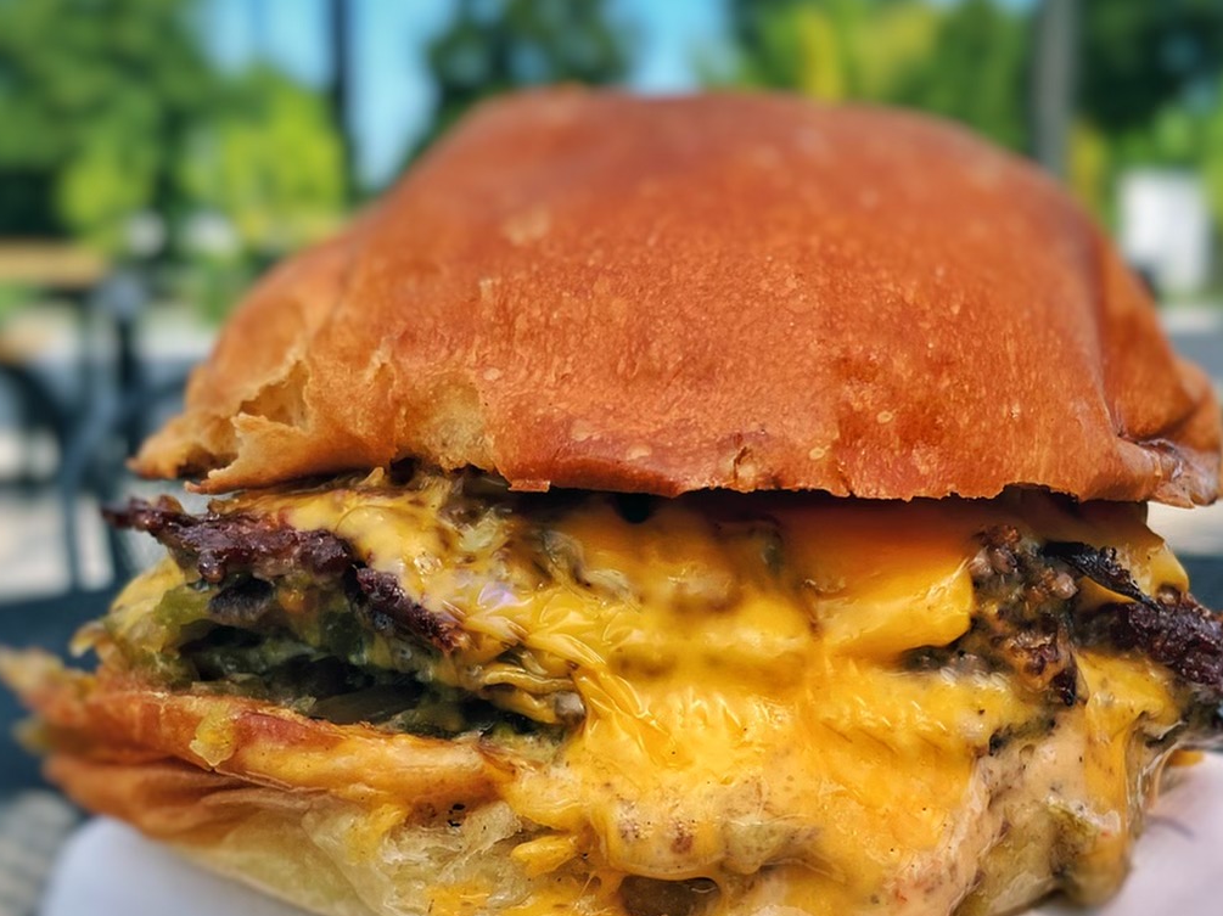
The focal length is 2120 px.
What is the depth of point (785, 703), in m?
0.20
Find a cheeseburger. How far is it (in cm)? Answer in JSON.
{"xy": [671, 560], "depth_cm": 20.4}
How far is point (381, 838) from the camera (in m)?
0.20
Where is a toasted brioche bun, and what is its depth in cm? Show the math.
Pixel: (711, 320)
Opposite edges: (231, 320), (1159, 329)
Size in pixels = sqrt((1159 - 231)^2 + (329 - 320)^2) = 928 px
Physical size: about 9.3 cm
Distance from the camera = focal length * physical size / size in pixels = 2120 * 9.3 / 928 = 21.2 cm
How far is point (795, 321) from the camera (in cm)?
20.2
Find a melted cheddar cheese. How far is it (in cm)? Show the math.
Pixel: (744, 739)
Opposite edges: (119, 635), (1166, 747)
Size in pixels = sqrt((1166 - 119)^2 + (747 - 635)^2) = 1053 px
Physical size: about 10.1 cm
Distance from the camera = focal length * physical size / size in pixels = 2120 * 10.1 / 1053 = 20.3 cm
